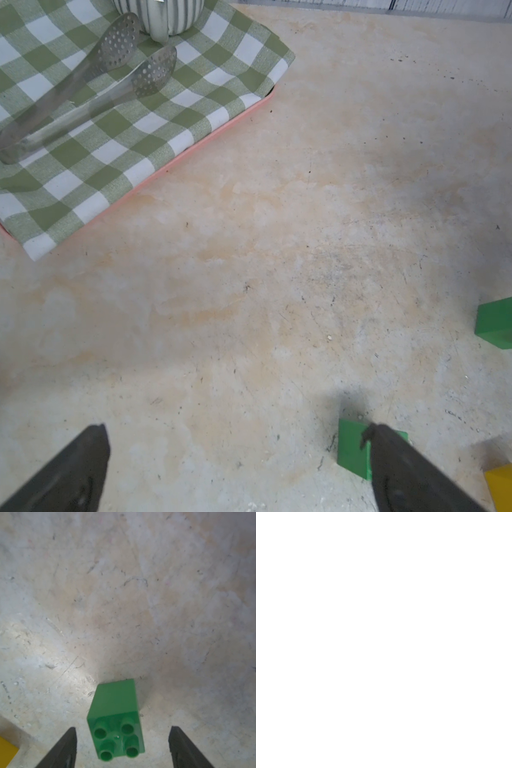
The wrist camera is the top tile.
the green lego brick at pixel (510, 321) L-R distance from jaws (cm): right: 24.4
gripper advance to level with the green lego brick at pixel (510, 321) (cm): 14.0
